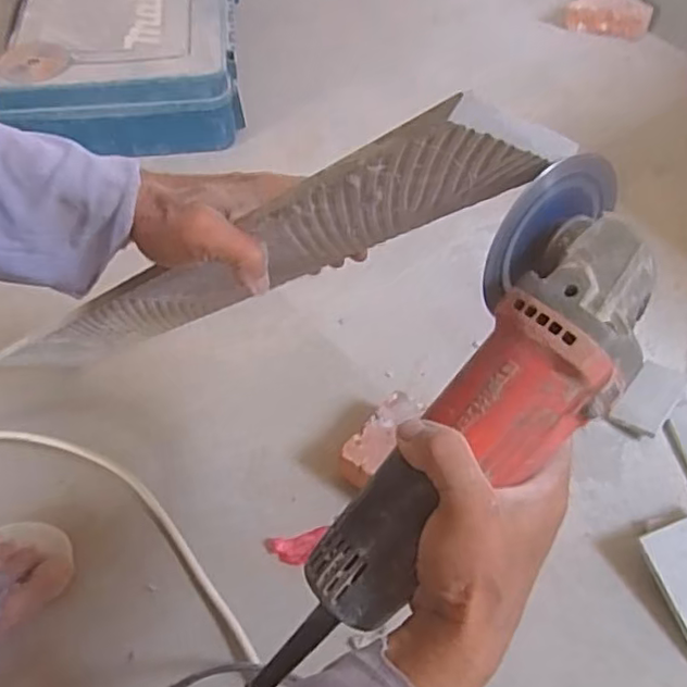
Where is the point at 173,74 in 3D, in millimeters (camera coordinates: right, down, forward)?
(-217, -344, 874)

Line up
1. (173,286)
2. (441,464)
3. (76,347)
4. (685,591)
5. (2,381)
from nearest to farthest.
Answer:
(441,464), (173,286), (685,591), (76,347), (2,381)

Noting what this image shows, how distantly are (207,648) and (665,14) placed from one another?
1.183 metres

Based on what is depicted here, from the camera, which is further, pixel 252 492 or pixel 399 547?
pixel 252 492

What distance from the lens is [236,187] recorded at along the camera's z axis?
0.389 meters

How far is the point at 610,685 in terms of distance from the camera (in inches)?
21.41

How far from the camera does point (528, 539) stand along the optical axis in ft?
1.005

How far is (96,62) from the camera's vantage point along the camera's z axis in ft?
2.927

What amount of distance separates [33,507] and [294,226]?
1.475 feet

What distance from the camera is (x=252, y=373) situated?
0.732 meters

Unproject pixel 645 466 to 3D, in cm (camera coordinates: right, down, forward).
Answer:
(30.7, 12.6, 65.7)

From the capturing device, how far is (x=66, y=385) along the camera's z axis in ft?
2.378

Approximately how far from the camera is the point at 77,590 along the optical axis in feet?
2.006

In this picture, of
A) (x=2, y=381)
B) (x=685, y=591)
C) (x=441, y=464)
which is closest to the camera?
(x=441, y=464)

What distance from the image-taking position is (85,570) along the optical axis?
0.621m

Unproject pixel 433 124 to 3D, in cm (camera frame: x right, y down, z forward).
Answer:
(3.8, -9.2, 28.2)

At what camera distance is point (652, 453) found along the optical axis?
665 mm

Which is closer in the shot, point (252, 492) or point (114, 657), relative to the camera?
point (114, 657)

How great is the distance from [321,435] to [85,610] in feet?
0.886

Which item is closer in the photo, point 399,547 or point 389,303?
point 399,547

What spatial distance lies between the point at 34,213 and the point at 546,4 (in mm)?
1095

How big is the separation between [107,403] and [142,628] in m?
0.238

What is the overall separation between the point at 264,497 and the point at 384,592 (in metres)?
0.348
